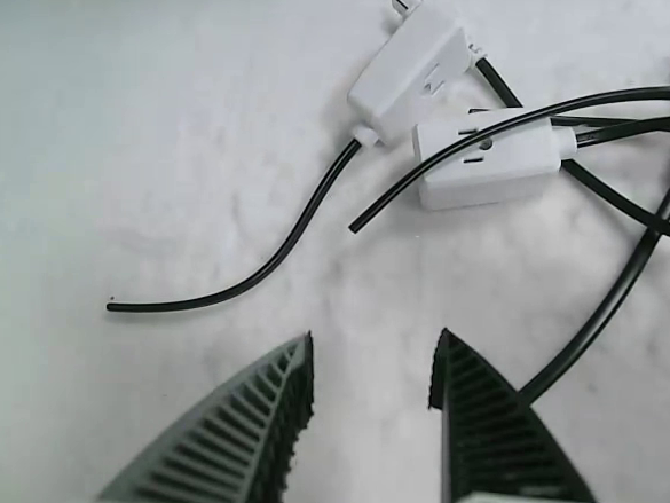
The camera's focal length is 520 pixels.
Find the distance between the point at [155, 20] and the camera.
23.5 centimeters

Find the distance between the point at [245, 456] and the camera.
8.8 centimeters

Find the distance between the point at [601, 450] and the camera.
14.9 centimeters

